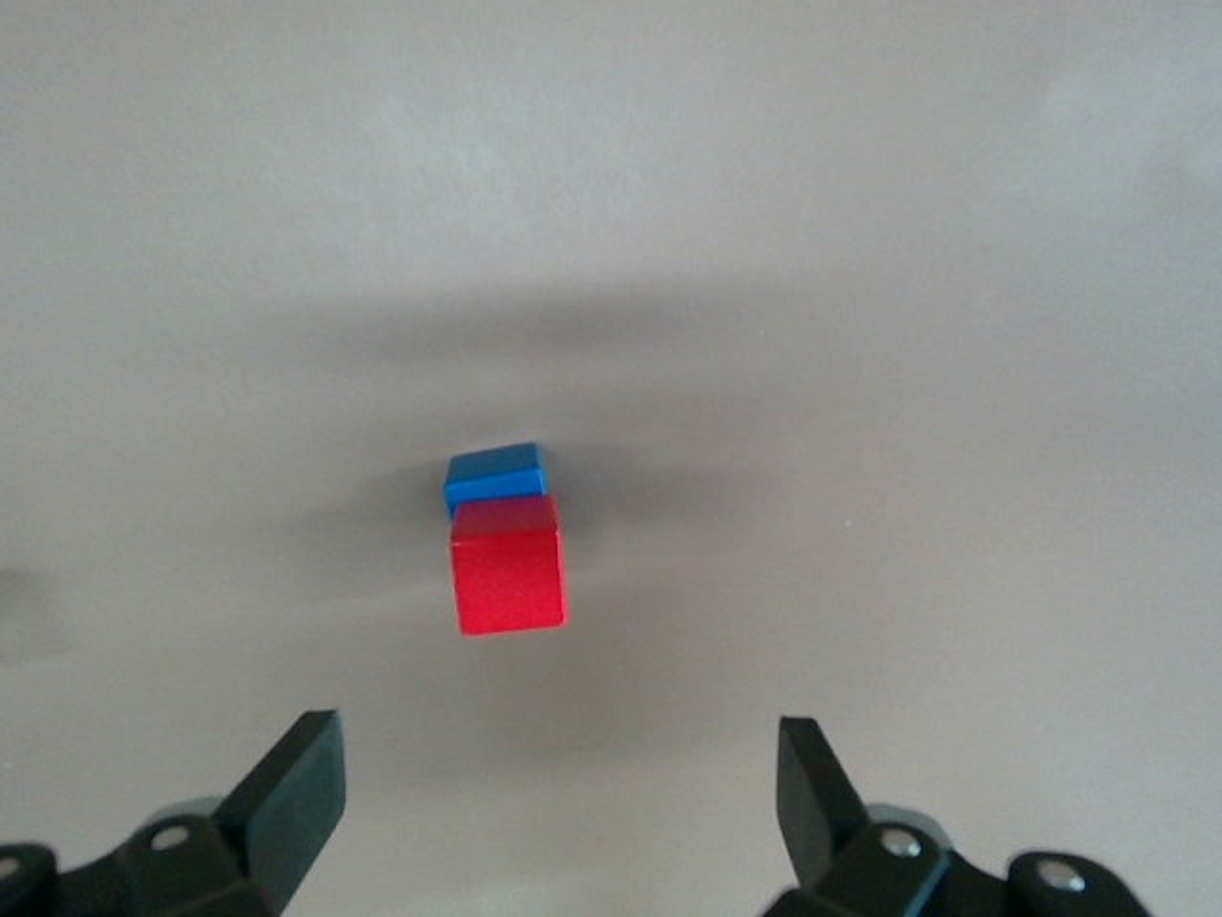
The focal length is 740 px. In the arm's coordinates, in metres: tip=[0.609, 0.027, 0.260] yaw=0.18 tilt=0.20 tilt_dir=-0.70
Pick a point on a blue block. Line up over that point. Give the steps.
Blue block: pixel (503, 472)
Going straight down, the gripper lands at: (534, 465)
Offset right in the image ≈ -0.016 m
Offset up in the image ≈ -0.003 m
Image right, in the arm's axes = (cos(yaw), sin(yaw)) = (cos(0.18), sin(0.18)) = (0.984, 0.179)
Image up, in the arm's axes = (-sin(yaw), cos(yaw)) = (-0.179, 0.984)
Move = offset right · image right + offset up · image up = -0.016 · (0.984, 0.179) + (-0.003) · (-0.179, 0.984) = (-0.015, -0.006) m
Target = tip + move = (0.609, 0.027) + (-0.015, -0.006) = (0.594, 0.021) m
Distance to move = √((-0.015)² + (-0.006)²) = 0.016 m
Lined up to begin with (within 0.02 m)? 0.016 < 0.02, so yes
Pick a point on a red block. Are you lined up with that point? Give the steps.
Red block: pixel (506, 554)
Going straight down, the gripper lands at: (534, 465)
Offset right in the image ≈ -0.015 m
Offset up in the image ≈ -0.025 m
Image right, in the arm's axes = (cos(yaw), sin(yaw)) = (cos(0.18), sin(0.18)) = (0.984, 0.179)
Image up, in the arm's axes = (-sin(yaw), cos(yaw)) = (-0.179, 0.984)
Move = offset right · image right + offset up · image up = -0.015 · (0.984, 0.179) + (-0.025) · (-0.179, 0.984) = (-0.010, -0.027) m
Target = tip + move = (0.609, 0.027) + (-0.010, -0.027) = (0.599, 0.000) m
Distance to move = √((-0.010)² + (-0.027)²) = 0.029 m
Lined up (within 0.02 m)? 0.029 ≥ 0.02, so no
